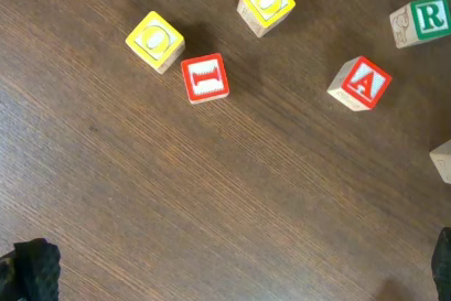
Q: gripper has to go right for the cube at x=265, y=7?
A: yes
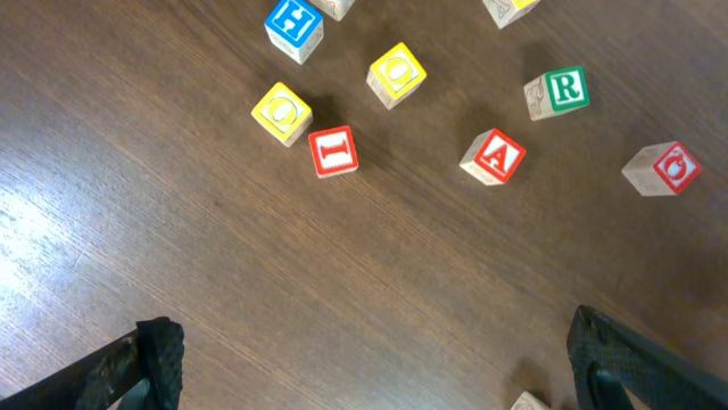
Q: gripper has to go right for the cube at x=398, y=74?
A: yes
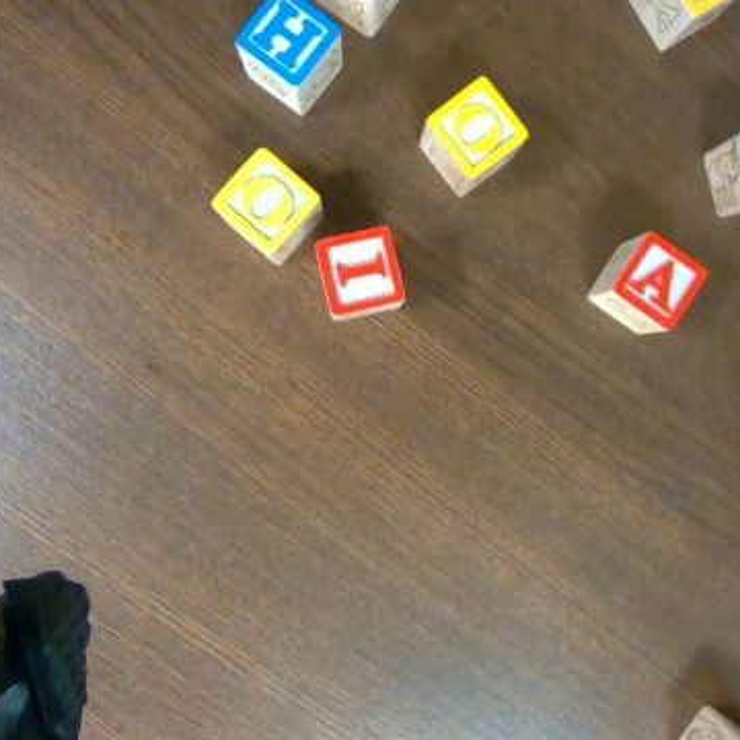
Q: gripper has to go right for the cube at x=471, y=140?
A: yes
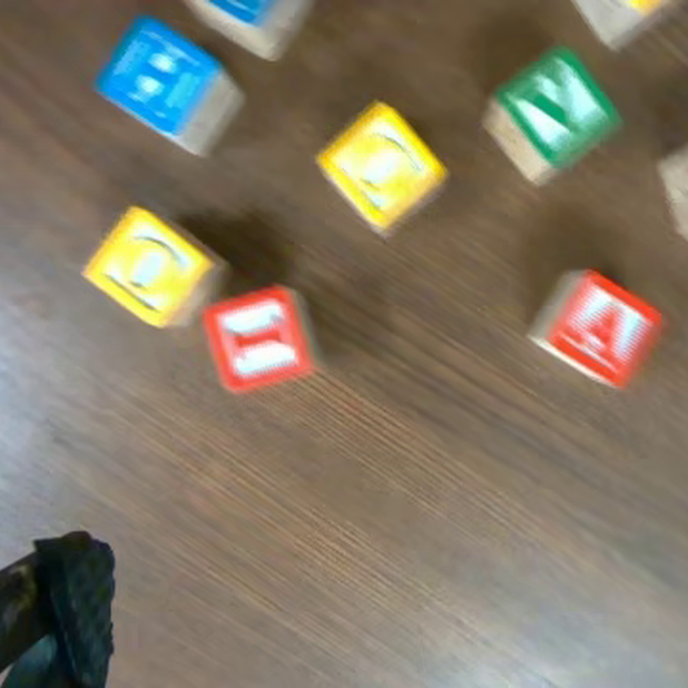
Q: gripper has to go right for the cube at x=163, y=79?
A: no
